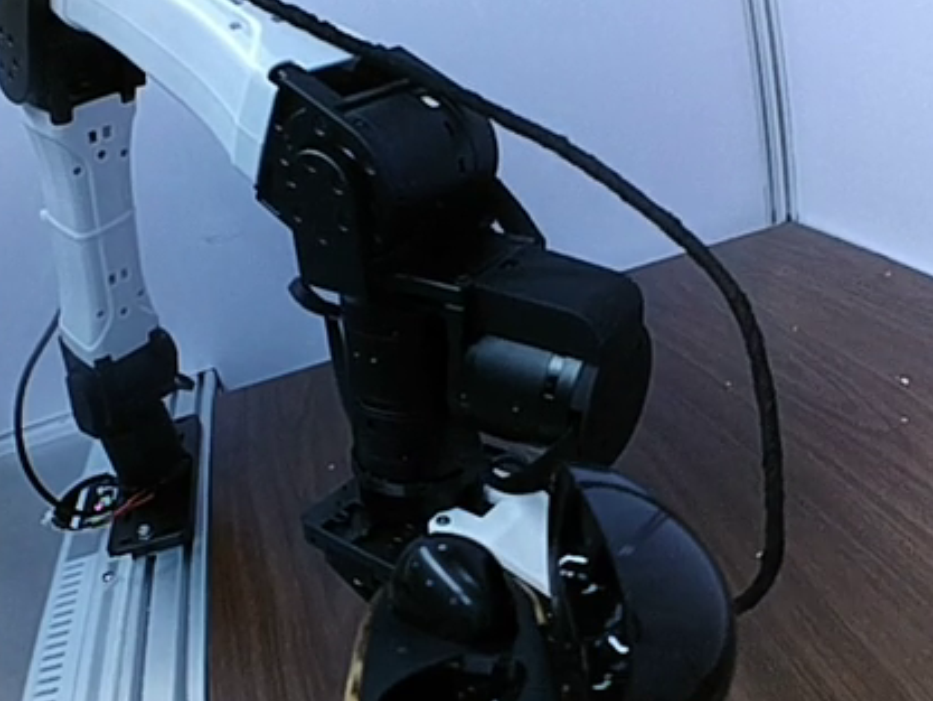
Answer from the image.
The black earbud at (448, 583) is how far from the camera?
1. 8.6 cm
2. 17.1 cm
1
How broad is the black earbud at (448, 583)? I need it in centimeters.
1.4 cm
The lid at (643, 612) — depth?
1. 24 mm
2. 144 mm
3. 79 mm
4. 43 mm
3
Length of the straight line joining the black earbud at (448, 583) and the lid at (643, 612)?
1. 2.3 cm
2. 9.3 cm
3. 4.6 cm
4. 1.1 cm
1
